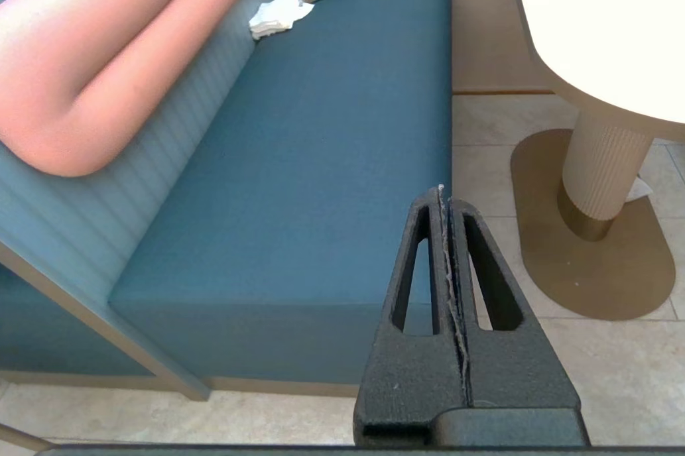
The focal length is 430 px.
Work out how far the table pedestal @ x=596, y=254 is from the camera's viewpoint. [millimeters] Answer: 1169
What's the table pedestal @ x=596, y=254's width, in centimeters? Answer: 40.6
